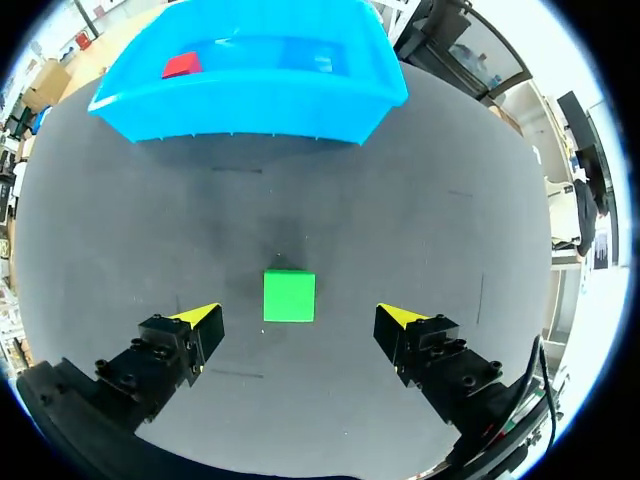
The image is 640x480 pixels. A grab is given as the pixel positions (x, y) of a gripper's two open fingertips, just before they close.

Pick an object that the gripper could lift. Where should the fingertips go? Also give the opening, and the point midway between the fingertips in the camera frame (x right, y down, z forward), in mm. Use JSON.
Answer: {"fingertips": [[249, 288], [326, 293]], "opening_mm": 51, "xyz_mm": [-13, 38, 135]}

